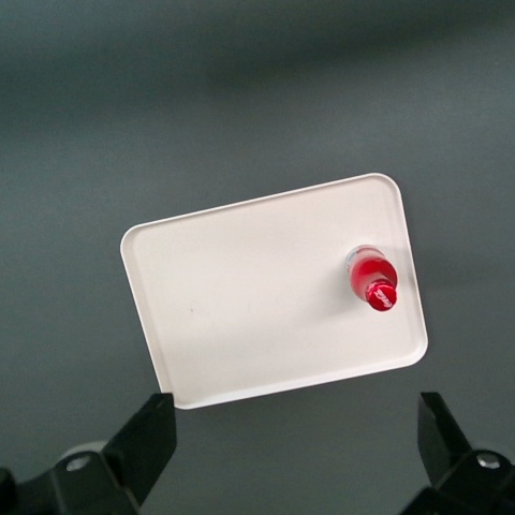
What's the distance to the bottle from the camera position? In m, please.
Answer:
0.406 metres
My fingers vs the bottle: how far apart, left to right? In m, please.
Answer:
right by 0.061 metres
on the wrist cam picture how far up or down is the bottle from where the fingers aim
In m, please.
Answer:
up by 0.006 metres
